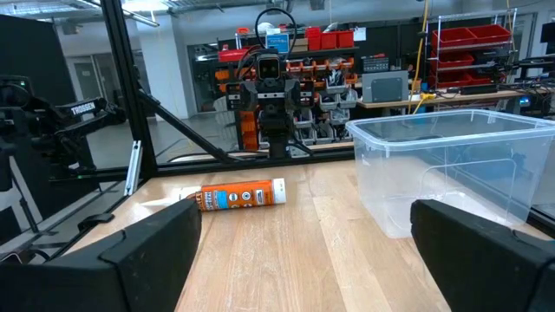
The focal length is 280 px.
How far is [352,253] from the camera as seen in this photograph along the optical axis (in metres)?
0.39

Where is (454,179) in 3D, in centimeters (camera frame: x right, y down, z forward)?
(23.7, 3.0, 37.5)

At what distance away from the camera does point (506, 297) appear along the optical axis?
0.07 m

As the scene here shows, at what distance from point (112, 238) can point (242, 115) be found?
2846 millimetres

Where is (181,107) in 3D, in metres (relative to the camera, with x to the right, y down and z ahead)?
(-1.744, -0.903, 5.012)

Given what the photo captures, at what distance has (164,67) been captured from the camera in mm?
4868

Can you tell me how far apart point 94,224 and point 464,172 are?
2.084 feet

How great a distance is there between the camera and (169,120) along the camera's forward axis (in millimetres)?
732

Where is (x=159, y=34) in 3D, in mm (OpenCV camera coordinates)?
(-2026, -2097, 4737)

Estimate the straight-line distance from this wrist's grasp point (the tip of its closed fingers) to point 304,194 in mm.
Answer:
477

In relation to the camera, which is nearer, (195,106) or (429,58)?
(429,58)

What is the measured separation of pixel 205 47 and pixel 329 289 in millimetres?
5124

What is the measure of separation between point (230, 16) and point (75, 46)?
91.82 inches

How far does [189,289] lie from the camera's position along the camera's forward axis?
1.147 feet

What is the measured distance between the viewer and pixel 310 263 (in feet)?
1.24

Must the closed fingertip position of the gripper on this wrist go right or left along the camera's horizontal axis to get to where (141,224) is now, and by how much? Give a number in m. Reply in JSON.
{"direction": "left", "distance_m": 0.048}

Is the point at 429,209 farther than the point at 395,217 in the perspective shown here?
No

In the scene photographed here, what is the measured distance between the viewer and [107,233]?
1.638 feet

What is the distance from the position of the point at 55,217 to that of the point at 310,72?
2.64 m

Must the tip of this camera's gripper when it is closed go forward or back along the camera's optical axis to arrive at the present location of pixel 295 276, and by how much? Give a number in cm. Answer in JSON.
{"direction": "forward", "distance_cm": 24.5}

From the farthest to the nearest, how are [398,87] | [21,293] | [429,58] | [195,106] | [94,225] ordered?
[195,106], [429,58], [398,87], [94,225], [21,293]

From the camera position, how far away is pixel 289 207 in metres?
0.53

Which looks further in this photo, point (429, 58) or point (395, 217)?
point (429, 58)

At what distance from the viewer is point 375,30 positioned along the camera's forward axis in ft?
13.05

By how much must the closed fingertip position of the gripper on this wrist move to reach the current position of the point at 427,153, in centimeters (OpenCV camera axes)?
(18.0, -2.3, 25.0)

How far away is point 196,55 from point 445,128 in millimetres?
4991

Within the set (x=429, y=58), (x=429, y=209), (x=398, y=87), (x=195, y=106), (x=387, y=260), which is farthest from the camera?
(x=195, y=106)
